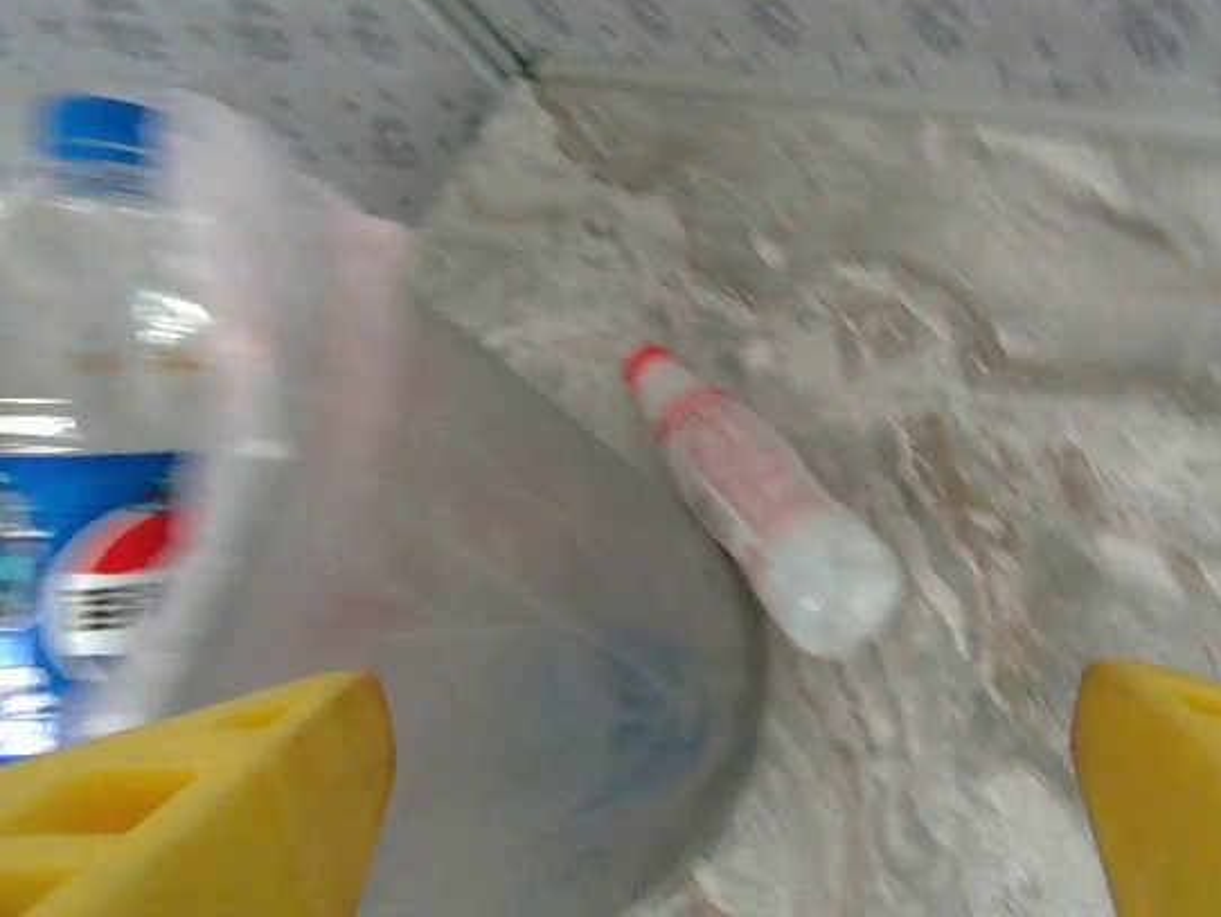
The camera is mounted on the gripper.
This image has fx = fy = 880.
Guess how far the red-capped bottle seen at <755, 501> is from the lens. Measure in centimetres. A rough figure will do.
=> It's 37 cm away.
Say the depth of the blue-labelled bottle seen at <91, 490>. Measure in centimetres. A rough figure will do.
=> I'd estimate 22 cm.
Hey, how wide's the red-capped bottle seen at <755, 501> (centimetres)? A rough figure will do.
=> Best guess: 5 cm.
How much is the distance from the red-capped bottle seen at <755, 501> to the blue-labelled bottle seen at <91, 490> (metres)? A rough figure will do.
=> 0.23 m
